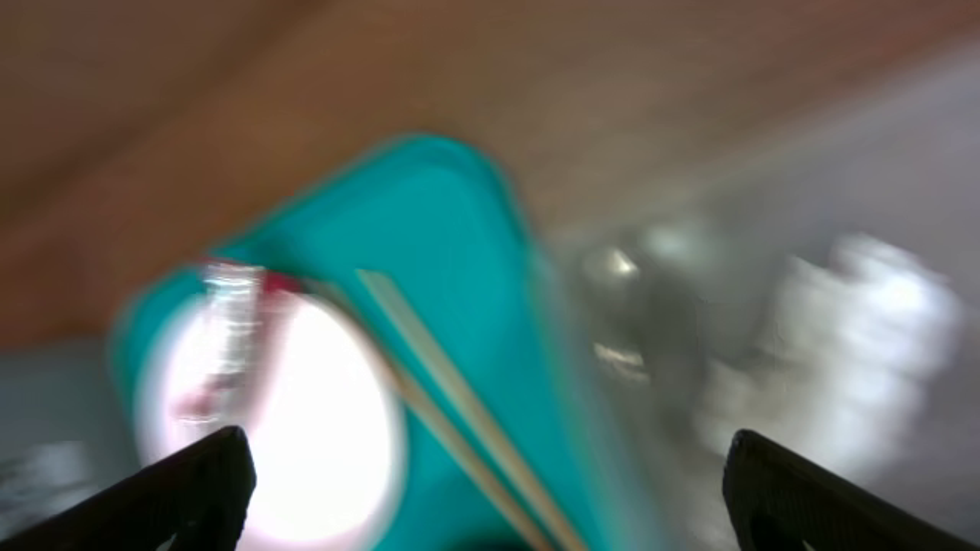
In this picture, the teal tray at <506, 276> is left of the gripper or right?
I'd say right.
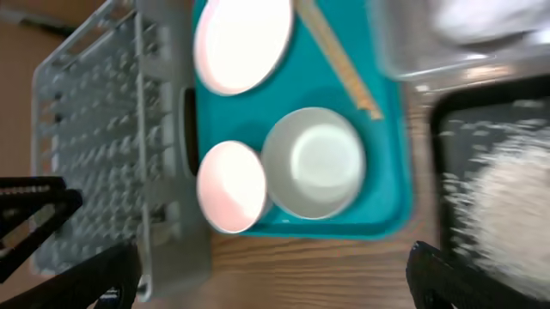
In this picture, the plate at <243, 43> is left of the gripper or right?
I'd say left.
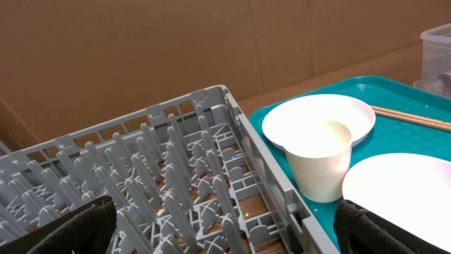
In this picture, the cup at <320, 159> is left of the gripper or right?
I'd say right.
